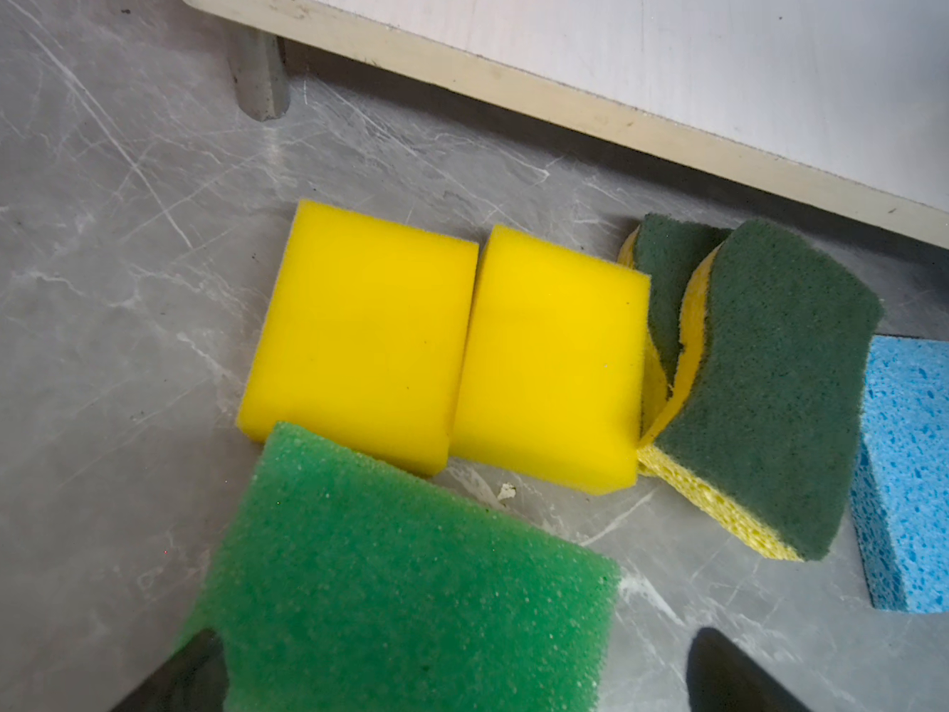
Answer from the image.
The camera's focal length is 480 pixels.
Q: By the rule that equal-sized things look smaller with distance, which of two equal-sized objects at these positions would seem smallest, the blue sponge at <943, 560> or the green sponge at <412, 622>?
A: The blue sponge
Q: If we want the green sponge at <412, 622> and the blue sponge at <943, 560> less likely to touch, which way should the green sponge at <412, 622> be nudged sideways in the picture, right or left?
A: Left
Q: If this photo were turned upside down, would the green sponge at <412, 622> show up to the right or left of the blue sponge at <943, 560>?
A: Right
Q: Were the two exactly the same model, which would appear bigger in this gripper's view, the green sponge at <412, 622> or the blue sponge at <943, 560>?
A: The green sponge
